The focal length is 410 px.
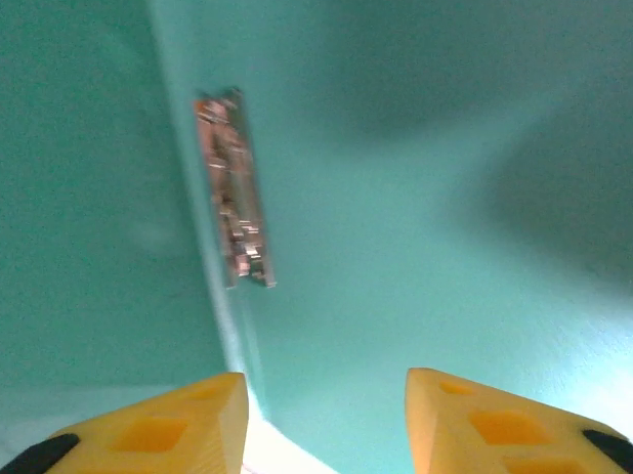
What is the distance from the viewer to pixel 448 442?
0.064 m

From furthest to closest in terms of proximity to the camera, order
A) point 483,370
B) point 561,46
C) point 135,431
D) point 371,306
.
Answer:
1. point 371,306
2. point 483,370
3. point 561,46
4. point 135,431

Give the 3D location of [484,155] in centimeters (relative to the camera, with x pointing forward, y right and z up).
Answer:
(10.8, 4.5, 2.2)

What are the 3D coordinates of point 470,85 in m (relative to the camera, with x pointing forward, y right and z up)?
(0.105, 0.040, 0.040)

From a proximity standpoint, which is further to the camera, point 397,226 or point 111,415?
point 397,226

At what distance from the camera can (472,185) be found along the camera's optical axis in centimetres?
11.3

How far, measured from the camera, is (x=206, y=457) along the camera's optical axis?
63 mm

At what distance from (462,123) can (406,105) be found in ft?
0.062

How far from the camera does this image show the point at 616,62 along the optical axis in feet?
0.276

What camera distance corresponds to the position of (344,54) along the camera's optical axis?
5.25 inches

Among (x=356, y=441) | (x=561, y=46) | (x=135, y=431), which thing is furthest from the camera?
(x=356, y=441)

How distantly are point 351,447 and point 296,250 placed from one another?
0.102 meters

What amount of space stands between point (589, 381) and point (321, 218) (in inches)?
4.06

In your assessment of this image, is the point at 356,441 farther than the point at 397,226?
Yes

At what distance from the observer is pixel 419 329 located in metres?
0.141

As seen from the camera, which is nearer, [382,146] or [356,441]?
[382,146]

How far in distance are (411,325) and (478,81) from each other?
8.2 centimetres

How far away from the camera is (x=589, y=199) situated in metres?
0.093

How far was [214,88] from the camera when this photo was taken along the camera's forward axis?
191 millimetres

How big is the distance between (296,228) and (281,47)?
73mm

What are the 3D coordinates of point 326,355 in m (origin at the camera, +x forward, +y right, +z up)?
(0.190, 0.005, -0.056)

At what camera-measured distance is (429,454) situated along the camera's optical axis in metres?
0.074
